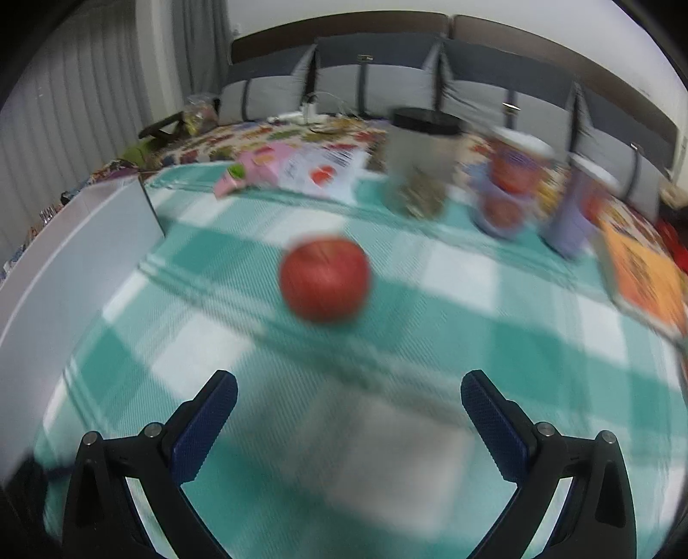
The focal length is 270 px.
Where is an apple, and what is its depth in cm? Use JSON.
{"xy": [325, 280], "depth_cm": 16.5}
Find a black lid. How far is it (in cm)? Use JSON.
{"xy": [426, 122], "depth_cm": 21.0}
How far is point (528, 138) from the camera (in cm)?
18.7
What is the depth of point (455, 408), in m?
0.153
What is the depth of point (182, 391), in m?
0.164
